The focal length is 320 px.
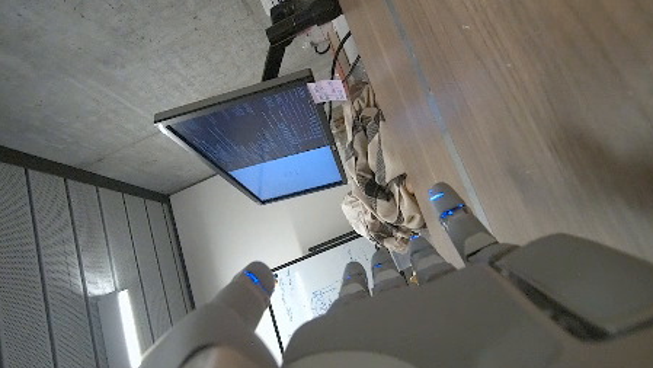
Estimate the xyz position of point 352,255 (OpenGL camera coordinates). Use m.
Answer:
(0.161, -0.411, -1.977)

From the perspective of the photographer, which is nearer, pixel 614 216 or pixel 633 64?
pixel 633 64

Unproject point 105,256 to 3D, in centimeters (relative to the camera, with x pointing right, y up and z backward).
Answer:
(-127.0, -38.8, -182.4)

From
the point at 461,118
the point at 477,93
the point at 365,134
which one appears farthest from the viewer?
the point at 365,134

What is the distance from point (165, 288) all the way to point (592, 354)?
247.2 cm

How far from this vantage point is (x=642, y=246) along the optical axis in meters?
0.112

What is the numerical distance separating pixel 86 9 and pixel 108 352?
1.435 meters

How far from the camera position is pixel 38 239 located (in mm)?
1519

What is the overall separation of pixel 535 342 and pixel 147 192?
2.711 meters

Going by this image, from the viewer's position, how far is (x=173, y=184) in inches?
95.87

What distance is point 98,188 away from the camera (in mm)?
1976

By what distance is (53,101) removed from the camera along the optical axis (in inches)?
55.13

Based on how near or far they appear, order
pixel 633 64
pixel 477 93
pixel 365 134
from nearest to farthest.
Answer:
pixel 633 64 < pixel 477 93 < pixel 365 134

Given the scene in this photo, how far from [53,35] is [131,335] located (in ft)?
4.193

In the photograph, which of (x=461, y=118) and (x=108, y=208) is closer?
(x=461, y=118)

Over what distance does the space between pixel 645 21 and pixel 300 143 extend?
2.757 feet

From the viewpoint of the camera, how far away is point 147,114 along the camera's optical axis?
1673mm

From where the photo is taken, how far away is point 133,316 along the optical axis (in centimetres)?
182.3

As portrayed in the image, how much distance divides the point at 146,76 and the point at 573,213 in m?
1.645

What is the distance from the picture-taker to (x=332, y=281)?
1.979m

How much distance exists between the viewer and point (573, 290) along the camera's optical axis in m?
0.065

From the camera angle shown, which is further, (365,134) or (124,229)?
(124,229)

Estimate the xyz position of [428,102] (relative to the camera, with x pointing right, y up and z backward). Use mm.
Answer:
(92, 67, -297)
